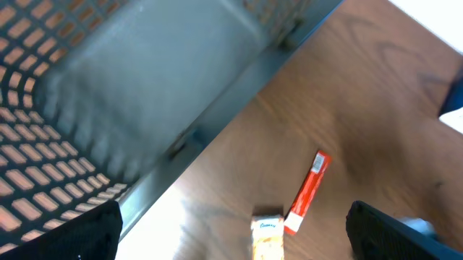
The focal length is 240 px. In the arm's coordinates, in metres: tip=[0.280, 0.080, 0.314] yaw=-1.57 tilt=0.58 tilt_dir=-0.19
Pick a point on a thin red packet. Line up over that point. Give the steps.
Thin red packet: at (298, 211)
Spot straight below the gripper: (209, 170)
Gap right in the image: about 0.160 m
Gap up in the image: about -0.074 m
Image right, in the arm's axes = (cos(yaw), sin(yaw)) = (cos(-1.57), sin(-1.57)) = (0.001, -1.000)
Image up, in the arm's axes = (-sin(yaw), cos(yaw)) = (1.000, 0.001)
Move = gap right * image right + gap up * image up = 0.160 * (0.001, -1.000) + (-0.074) * (1.000, 0.001) = (-0.074, -0.160) m
Goal = tip + move = (0.280, 0.080) + (-0.074, -0.160) = (0.206, -0.080) m
Distance to move = sqrt((-0.074)^2 + (-0.160)^2) = 0.176 m
Lined up before moving (within 0.02 m)? 0.176 >= 0.02, so no
